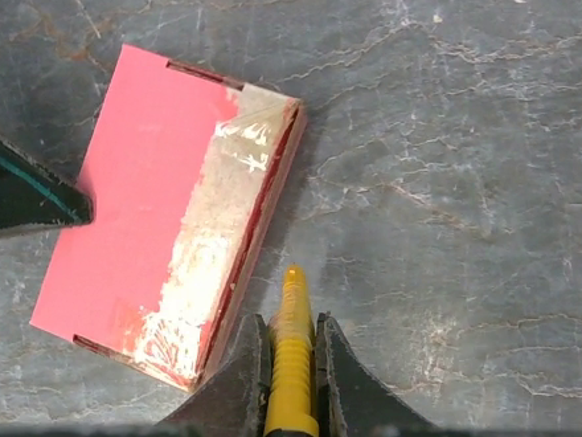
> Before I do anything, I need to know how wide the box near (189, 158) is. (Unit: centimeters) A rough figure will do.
I'd put it at 8 centimeters.
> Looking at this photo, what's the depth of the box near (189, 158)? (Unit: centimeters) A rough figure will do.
It's about 21 centimeters away.
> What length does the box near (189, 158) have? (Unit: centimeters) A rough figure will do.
12 centimeters, roughly.
